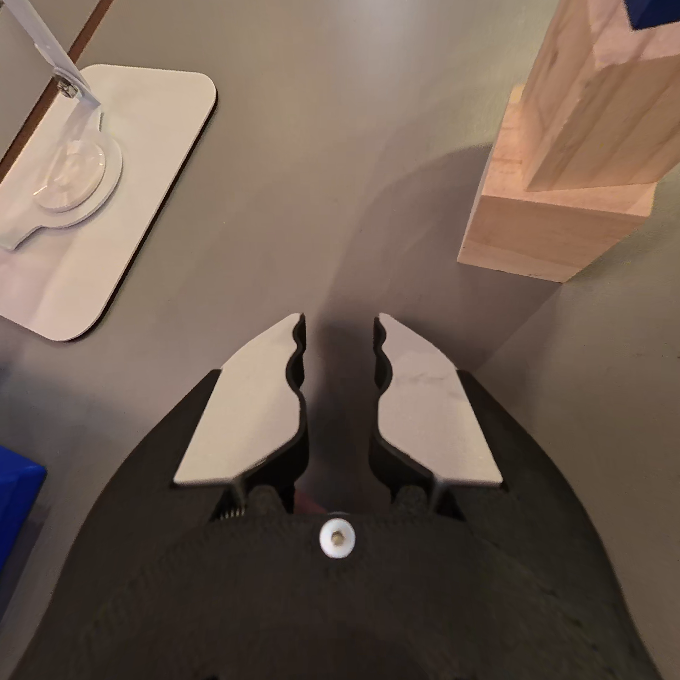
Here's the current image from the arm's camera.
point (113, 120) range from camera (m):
0.23
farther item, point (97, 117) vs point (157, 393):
point (97, 117)
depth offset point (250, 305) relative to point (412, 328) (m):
0.02
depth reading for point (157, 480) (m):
0.06
